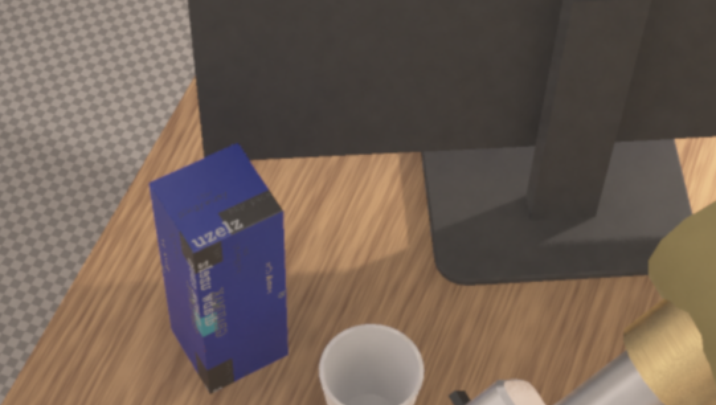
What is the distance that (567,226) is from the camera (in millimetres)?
1289

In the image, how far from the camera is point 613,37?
3.623 feet

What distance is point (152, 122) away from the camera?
7.652 feet

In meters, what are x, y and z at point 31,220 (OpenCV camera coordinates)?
(-0.461, 0.025, 2.230)

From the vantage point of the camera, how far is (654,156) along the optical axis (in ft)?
4.369

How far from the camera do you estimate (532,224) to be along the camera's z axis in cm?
129.0

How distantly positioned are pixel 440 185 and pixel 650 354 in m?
0.460

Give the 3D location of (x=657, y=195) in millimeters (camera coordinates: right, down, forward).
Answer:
(251, -6, 1309)

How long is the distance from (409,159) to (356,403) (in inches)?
9.35

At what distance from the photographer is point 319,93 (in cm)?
117.4

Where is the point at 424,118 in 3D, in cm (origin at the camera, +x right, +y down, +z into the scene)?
(5.1, -6.5, 121.0)

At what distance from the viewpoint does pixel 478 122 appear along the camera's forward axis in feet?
4.000

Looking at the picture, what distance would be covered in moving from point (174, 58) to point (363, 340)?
131.8cm

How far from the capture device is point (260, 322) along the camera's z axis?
116.3 centimetres

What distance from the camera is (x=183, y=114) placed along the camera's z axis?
1.359 metres
